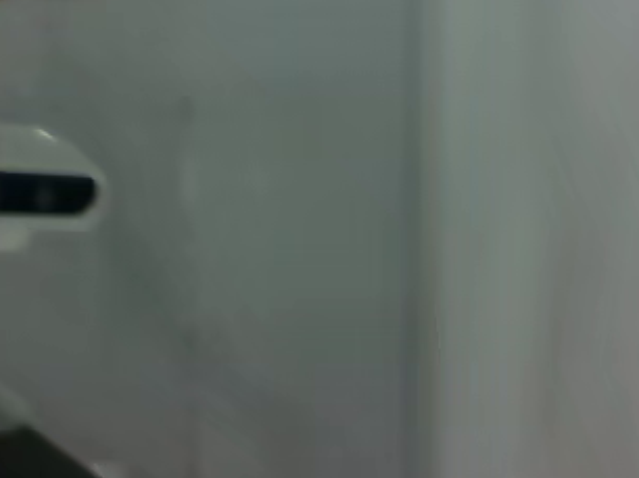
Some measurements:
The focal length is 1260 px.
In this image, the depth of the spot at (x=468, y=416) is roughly 1846 mm.
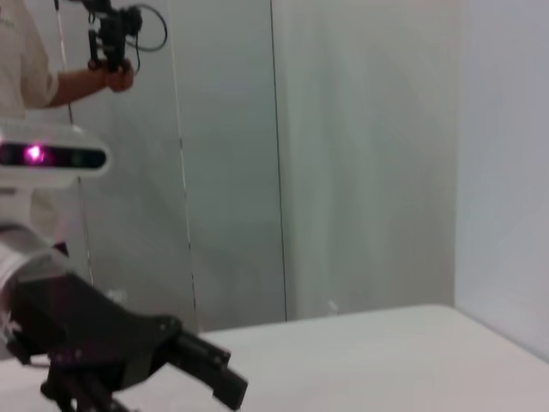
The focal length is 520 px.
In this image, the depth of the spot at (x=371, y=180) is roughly 1277 mm.
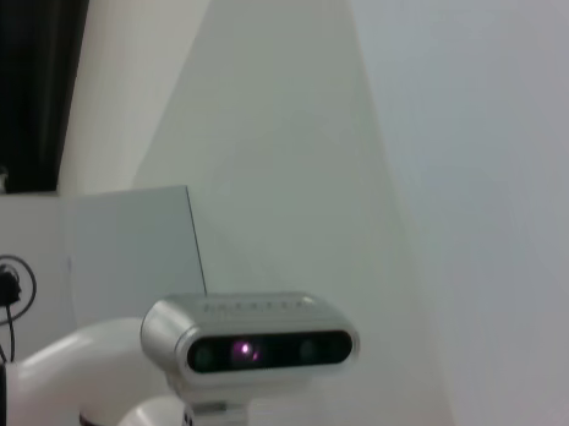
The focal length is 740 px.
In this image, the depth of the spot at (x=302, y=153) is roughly 1430 mm.
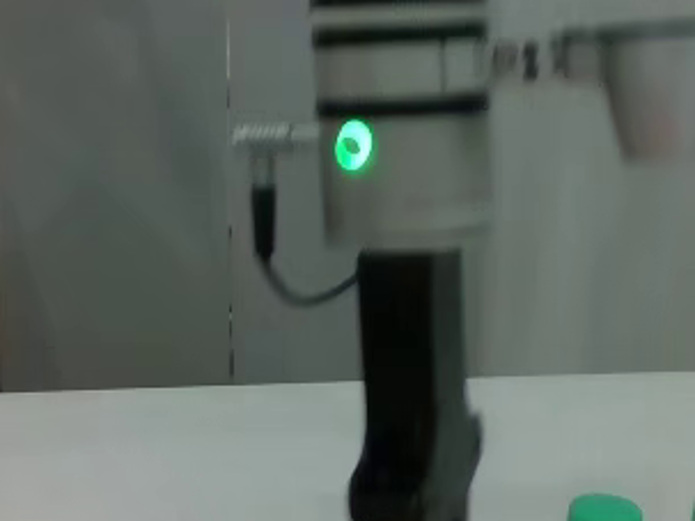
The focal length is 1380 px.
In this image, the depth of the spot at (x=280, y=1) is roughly 2114 mm.
